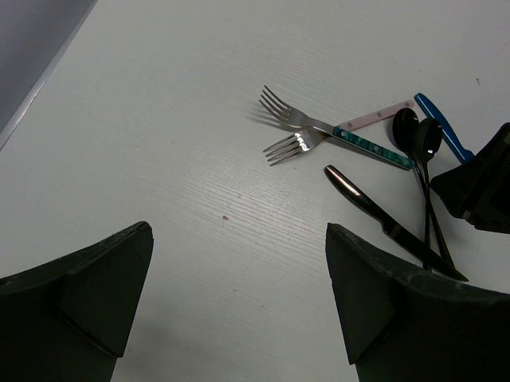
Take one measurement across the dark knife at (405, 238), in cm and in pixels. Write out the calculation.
Real size: about 20.2 cm
Opposite edges: (324, 170), (452, 278)
Size in the image = sqrt((452 - 324)^2 + (278 - 170)^2) = 167 px
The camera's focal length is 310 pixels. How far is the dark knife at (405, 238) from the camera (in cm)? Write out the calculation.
Depth = focal length * real size / size in the image = 310 * 20.2 / 167 = 37.5 cm
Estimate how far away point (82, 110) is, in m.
0.354
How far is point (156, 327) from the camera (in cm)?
32.0
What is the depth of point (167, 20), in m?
0.391
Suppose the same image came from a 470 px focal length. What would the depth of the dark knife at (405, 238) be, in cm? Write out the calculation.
Depth = focal length * real size / size in the image = 470 * 20.2 / 167 = 56.9 cm
